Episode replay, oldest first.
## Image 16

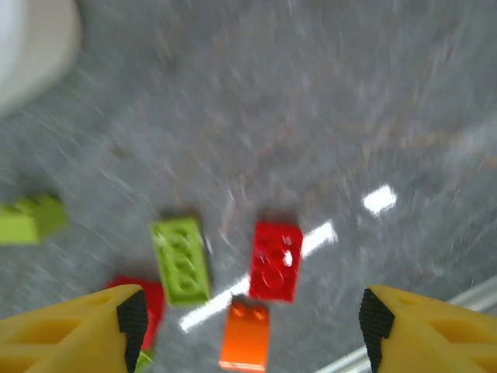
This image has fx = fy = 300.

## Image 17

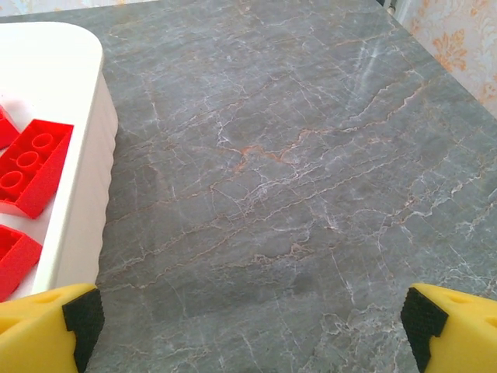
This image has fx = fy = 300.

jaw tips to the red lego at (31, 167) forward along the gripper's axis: 100mm.
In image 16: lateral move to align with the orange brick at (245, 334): Left 5mm.
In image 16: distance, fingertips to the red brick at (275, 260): 110mm.
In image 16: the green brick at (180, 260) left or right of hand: Left.
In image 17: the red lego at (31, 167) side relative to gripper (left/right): Left.
